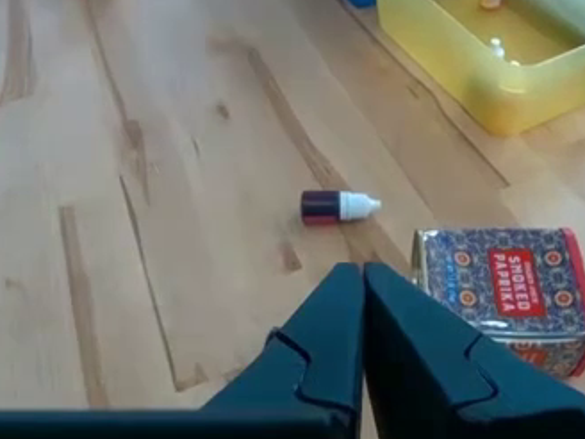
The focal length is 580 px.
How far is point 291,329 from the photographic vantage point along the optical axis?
3.07 inches

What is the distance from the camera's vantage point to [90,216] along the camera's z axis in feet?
1.26

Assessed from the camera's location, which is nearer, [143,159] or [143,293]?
[143,293]

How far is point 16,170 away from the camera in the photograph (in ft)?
1.36

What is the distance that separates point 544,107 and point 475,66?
0.176ft

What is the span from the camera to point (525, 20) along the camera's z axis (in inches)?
18.48

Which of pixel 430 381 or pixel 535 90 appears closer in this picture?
pixel 430 381

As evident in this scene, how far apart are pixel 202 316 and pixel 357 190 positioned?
5.01 inches

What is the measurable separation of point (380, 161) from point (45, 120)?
25.6 cm

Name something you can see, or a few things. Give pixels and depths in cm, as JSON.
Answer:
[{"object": "squat red tin", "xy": [509, 291], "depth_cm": 27.3}]

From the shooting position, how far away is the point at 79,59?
489mm

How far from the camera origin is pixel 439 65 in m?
0.42

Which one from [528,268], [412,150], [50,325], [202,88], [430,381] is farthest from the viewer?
[202,88]

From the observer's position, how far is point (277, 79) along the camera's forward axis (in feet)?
1.49

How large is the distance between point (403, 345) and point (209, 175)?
1.080ft

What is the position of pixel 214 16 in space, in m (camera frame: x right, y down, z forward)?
(-0.069, -0.180, 0.513)

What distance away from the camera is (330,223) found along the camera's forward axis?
362 mm

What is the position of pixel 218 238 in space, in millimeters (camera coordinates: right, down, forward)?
(-46, 11, 364)
